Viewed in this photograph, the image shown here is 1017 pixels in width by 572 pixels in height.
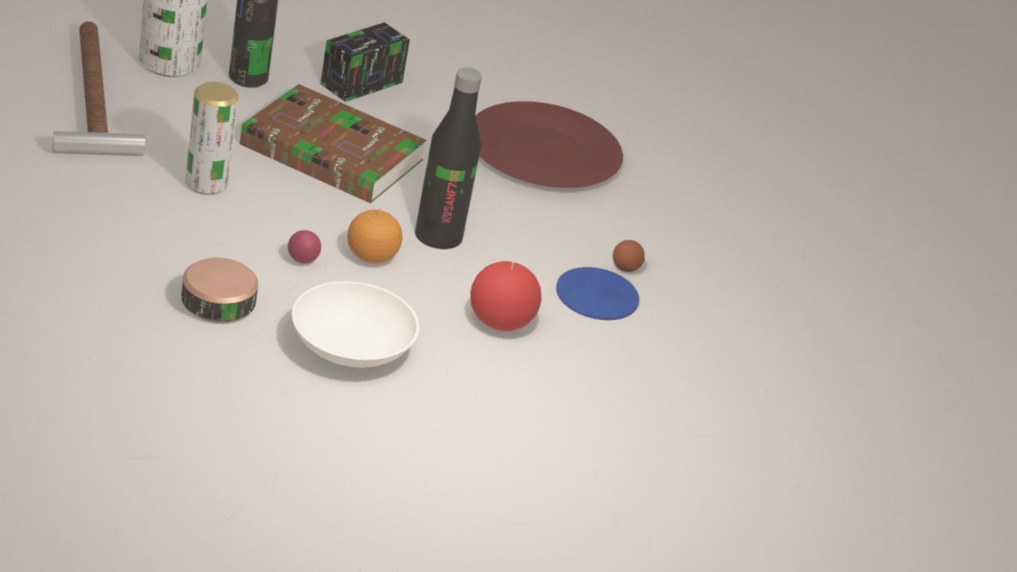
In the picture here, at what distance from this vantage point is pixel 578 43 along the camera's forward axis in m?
3.050

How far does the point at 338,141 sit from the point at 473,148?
0.800ft

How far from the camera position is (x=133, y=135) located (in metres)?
2.605

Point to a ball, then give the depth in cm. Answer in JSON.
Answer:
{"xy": [628, 256], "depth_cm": 257.3}

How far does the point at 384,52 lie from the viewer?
2808 millimetres

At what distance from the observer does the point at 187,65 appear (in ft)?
9.099

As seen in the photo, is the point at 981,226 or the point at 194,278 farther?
the point at 981,226

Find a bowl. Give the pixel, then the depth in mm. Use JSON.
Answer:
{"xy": [354, 323], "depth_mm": 2412}

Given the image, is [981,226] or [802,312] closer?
[802,312]

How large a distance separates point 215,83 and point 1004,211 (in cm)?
109.3

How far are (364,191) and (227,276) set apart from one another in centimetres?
28.8

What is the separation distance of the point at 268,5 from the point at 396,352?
614 mm

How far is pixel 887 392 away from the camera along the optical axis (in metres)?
2.492

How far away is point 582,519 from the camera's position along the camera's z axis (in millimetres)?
2215

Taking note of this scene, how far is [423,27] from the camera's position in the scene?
9.867ft

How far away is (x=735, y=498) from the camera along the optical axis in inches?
89.99

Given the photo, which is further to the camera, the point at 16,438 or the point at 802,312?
the point at 802,312

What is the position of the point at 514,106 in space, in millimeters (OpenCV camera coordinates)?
(8, -242, 2845)

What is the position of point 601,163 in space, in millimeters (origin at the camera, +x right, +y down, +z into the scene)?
(123, -161, 2774)
